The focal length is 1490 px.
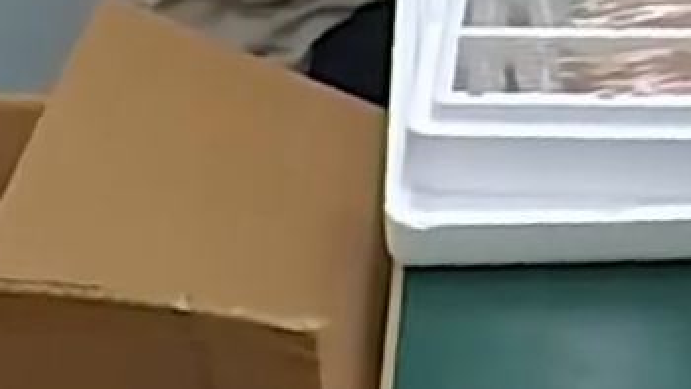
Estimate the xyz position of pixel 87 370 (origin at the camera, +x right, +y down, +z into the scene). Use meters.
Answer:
(-0.084, 0.057, 0.491)

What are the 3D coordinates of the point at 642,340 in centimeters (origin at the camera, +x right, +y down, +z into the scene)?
(11.4, 5.6, 56.9)

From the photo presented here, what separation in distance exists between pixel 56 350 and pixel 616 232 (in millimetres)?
207

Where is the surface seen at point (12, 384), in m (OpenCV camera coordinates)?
(-0.110, 0.063, 0.500)

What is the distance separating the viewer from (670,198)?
21.73 inches

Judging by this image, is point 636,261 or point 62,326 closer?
point 62,326

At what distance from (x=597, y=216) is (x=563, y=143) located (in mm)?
30

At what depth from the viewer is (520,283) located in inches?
22.13

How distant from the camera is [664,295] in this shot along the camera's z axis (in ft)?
1.835

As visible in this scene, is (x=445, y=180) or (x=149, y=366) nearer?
(x=149, y=366)

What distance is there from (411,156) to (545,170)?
2.05 inches

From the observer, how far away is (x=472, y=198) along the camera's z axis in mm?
573

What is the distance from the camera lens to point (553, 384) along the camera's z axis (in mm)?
576

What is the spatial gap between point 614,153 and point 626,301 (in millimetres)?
57

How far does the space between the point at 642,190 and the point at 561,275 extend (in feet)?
0.145

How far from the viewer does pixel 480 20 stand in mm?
618

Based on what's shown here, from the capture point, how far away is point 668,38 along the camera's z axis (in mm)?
594

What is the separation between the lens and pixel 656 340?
1.863 feet

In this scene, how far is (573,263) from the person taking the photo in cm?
55.8

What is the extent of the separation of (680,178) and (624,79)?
0.162ft
